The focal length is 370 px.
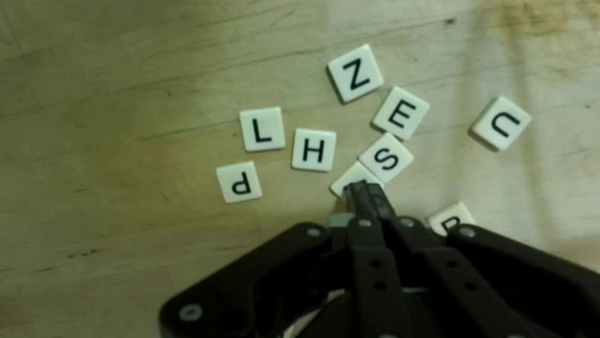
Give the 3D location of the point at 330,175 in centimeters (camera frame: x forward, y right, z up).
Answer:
(17.6, 1.5, -0.3)

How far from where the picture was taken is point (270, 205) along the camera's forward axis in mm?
182

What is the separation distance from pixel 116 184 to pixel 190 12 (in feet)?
0.296

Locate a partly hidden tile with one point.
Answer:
[450, 219]

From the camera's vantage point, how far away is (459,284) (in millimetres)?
89

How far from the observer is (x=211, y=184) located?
179 millimetres

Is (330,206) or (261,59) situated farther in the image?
(330,206)

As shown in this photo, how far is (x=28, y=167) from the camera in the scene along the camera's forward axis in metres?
0.178

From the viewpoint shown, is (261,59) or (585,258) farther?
(585,258)

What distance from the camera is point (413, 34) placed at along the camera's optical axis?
0.153 meters

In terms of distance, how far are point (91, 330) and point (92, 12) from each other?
0.176 meters

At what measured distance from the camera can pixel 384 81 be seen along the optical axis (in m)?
0.160

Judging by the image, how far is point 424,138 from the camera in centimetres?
16.8

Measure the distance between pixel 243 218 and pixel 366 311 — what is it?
11.6cm

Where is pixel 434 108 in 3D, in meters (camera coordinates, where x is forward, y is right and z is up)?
(0.164, 0.060, 0.027)

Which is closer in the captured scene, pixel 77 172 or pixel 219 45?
pixel 219 45

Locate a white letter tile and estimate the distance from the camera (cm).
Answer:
(351, 177), 17.3 cm

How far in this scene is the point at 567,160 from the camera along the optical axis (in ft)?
0.561

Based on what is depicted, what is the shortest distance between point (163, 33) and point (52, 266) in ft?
0.466
